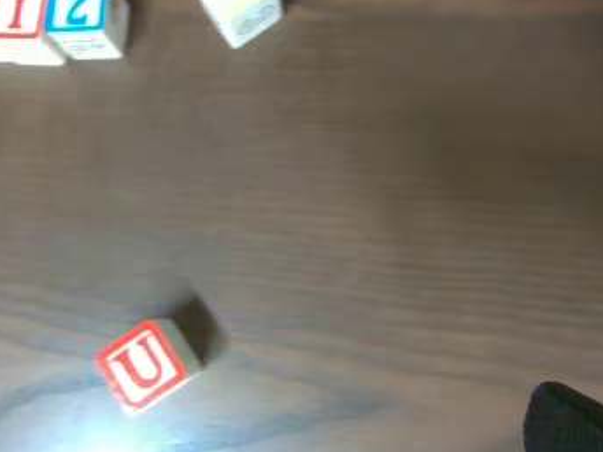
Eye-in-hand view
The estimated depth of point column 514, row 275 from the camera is 26 centimeters.
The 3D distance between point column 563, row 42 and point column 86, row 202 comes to 24 centimeters.
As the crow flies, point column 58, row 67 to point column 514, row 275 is 25 centimeters.
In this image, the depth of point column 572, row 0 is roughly 28 centimeters.
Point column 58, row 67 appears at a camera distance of 29 centimeters.
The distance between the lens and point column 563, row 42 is 28 centimeters.
